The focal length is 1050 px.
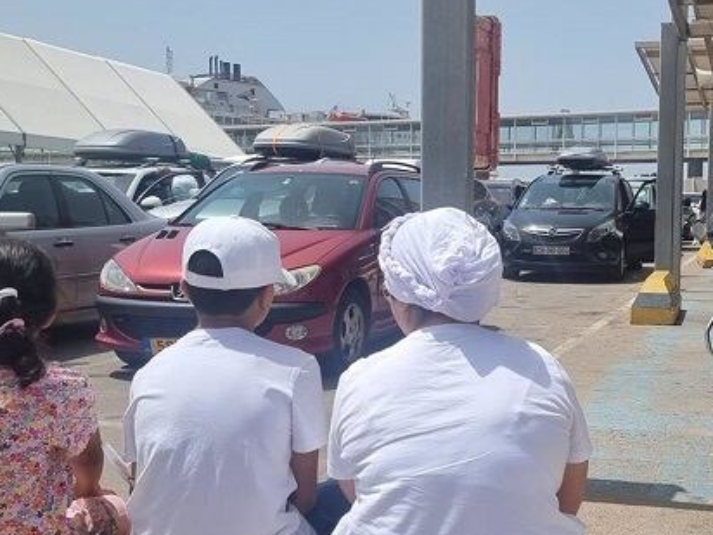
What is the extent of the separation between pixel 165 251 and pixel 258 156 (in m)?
3.43

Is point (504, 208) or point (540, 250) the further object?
point (504, 208)

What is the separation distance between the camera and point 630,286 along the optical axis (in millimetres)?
15282

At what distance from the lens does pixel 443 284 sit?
2.32 m

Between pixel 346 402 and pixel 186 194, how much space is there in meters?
12.5

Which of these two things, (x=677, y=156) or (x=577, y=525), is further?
(x=677, y=156)

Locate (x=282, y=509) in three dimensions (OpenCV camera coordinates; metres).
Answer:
(-0.18, 0.59, 2.57)

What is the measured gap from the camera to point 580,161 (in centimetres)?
1831

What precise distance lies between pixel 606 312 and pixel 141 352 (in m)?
6.27

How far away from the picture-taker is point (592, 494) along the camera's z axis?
15.8ft

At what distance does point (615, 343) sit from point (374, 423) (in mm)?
7356

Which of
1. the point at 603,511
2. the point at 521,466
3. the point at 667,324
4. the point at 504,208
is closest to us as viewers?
the point at 521,466

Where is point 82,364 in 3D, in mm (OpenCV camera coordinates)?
(-2156, 762, 8236)

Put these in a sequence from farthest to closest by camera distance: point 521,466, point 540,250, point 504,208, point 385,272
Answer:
1. point 504,208
2. point 540,250
3. point 385,272
4. point 521,466

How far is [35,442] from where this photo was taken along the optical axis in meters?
2.57

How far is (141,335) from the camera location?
23.3 feet

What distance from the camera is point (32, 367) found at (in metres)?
2.59

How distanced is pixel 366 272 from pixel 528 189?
10.4 meters

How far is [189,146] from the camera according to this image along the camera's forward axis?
2776 cm

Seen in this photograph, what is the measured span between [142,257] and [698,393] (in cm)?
391

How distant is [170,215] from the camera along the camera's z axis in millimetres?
12166

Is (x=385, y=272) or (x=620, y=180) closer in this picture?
(x=385, y=272)

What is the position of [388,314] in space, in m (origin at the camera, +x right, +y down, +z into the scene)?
(0.25, 0.37, 8.31)
